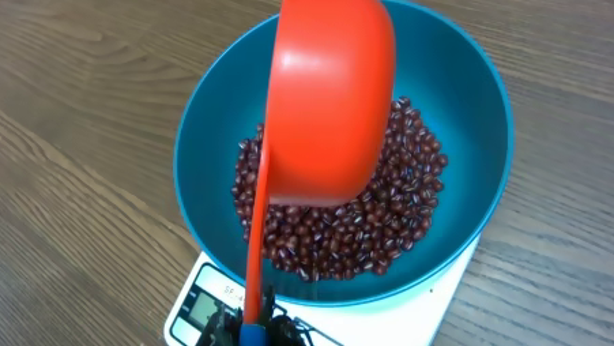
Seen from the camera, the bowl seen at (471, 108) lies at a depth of 24 centimeters.
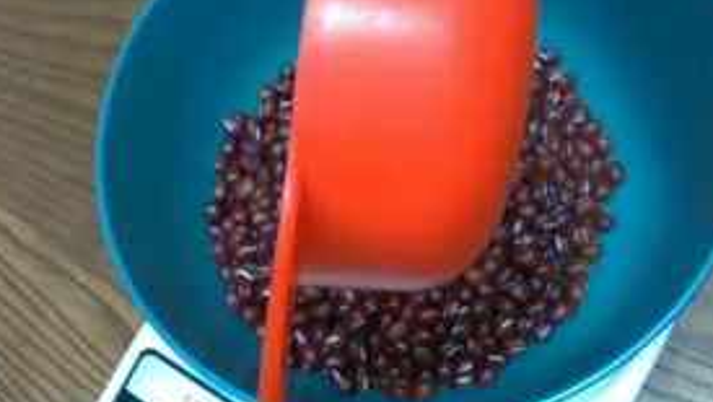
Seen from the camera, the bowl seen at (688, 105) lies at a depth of 23 centimeters.
